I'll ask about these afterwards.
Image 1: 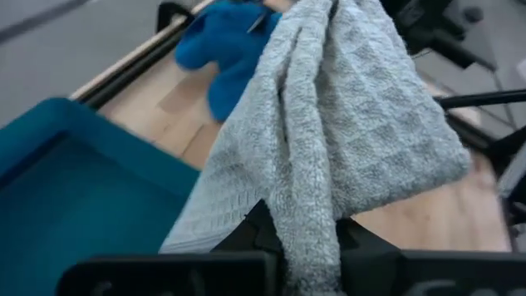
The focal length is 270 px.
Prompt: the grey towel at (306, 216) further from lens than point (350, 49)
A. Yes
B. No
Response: B

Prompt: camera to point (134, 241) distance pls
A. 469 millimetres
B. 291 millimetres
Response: B

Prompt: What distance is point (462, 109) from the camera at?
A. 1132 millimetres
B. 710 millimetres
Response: B

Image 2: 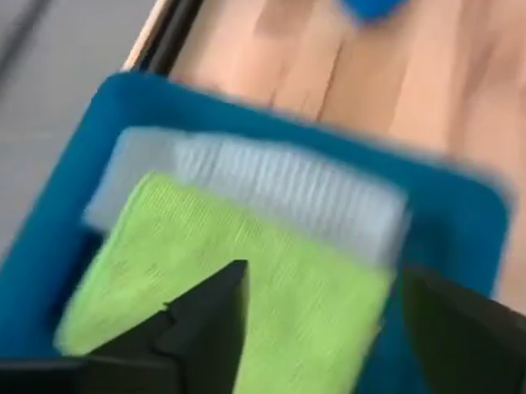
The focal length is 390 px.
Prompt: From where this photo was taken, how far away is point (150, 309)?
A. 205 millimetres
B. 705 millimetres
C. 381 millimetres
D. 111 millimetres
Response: A

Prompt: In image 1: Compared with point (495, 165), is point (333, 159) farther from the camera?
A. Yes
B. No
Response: B

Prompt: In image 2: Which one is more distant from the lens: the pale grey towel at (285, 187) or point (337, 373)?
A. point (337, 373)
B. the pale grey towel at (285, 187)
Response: B

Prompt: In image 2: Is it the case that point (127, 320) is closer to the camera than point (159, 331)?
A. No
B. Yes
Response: A

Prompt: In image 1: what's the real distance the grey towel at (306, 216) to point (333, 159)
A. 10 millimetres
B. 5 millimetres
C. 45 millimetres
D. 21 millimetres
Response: D

